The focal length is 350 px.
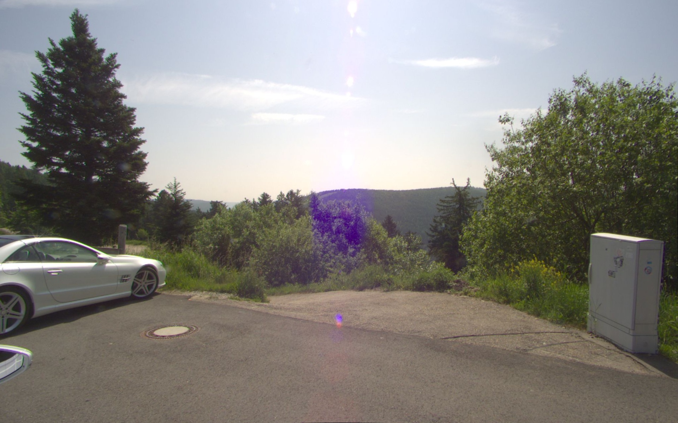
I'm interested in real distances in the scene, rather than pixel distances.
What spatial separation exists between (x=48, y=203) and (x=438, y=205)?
52891 mm

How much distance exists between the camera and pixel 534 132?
9393 mm

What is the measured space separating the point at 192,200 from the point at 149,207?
38.3 ft

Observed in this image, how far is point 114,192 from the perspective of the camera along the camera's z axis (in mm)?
16981

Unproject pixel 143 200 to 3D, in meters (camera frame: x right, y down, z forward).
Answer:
(-10.75, -0.96, 19.06)

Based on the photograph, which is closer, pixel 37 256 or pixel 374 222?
pixel 37 256

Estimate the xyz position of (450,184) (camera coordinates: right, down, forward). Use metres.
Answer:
(18.86, -5.47, 59.08)

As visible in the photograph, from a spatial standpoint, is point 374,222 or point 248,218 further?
point 248,218

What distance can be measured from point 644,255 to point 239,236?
2222cm

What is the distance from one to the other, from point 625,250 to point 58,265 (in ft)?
26.0

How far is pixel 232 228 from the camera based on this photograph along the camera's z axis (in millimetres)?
24980

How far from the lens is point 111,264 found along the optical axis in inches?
249

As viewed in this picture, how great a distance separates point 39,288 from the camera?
504 cm

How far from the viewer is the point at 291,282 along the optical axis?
47.3ft

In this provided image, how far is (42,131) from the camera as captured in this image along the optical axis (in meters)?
16.8

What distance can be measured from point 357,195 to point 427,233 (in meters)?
40.3

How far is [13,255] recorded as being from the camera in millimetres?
4946

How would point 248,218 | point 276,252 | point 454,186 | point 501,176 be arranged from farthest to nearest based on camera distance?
point 454,186
point 248,218
point 276,252
point 501,176

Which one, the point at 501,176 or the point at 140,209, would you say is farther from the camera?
the point at 140,209

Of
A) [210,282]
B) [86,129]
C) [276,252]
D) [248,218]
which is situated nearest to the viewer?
[210,282]

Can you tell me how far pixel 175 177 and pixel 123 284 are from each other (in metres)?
25.4

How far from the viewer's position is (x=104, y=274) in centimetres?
612

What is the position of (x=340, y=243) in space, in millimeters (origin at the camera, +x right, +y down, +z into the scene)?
(42, 1323, 18874)
